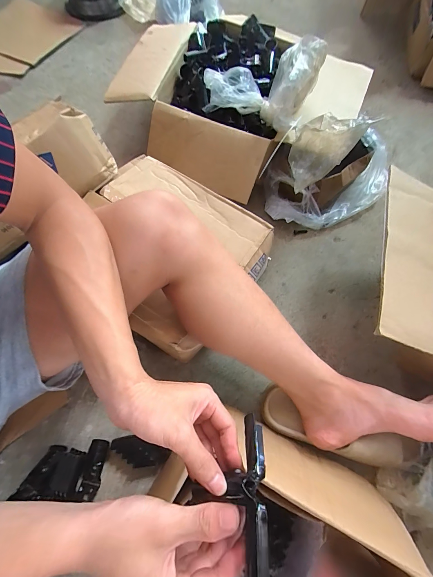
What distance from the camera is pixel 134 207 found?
1.030ft

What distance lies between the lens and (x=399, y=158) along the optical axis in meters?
0.69

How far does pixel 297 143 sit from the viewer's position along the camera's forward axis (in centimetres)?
48.7

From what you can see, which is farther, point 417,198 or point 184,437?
point 417,198

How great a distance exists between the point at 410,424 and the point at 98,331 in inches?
16.50

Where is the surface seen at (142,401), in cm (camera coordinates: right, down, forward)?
(-6.9, 10.7, 25.0)

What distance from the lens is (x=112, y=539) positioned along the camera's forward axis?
0.21m

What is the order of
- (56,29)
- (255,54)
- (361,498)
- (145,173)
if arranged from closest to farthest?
(361,498)
(145,173)
(255,54)
(56,29)

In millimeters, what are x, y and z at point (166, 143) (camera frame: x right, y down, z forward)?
(-115, -332, 607)

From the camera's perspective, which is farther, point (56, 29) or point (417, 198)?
point (56, 29)

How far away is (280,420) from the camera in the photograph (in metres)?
0.45

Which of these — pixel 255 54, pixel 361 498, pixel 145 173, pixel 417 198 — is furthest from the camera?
pixel 255 54

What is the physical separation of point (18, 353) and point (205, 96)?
2.007 ft

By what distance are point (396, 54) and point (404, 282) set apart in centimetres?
83.3

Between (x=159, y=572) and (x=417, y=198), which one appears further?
(x=417, y=198)

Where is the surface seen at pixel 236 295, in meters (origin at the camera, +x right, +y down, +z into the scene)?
(0.028, 0.010, 0.366)

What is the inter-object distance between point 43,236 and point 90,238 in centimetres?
4.4

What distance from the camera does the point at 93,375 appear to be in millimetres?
264

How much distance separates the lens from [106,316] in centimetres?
27.1

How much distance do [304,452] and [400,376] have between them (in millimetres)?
239

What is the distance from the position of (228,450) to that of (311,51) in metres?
0.63

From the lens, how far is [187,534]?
20.8cm

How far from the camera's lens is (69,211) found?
0.28m
